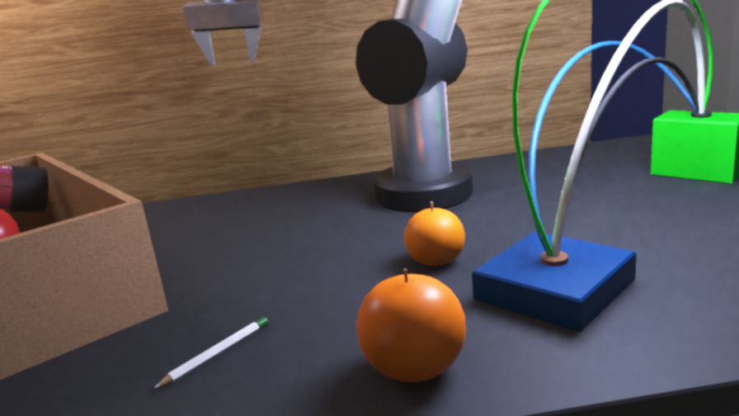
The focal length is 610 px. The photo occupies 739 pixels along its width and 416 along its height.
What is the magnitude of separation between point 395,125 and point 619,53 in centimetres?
31.5

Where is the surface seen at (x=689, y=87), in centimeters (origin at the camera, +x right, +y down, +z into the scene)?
(42.2, -15.9, 79.9)

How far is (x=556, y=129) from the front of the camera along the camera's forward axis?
4.295 feet

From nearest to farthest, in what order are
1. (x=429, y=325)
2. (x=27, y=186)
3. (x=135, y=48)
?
(x=429, y=325)
(x=27, y=186)
(x=135, y=48)

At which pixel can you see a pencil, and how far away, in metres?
(213, 352), 0.527 metres

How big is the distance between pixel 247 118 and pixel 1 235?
0.66 meters

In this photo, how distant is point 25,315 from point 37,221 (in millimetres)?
400

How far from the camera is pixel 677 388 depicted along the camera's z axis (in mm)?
426

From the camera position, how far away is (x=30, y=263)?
1.749 feet

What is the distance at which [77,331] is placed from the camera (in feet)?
1.87

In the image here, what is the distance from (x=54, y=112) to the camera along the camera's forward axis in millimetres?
1186

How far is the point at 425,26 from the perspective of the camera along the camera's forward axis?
29.71 inches

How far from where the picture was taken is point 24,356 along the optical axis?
544mm

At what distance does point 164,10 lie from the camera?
114.9cm

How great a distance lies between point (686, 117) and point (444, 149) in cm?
32.8

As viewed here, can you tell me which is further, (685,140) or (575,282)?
(685,140)

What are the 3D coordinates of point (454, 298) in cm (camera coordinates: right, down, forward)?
(6.4, 6.8, 45.6)
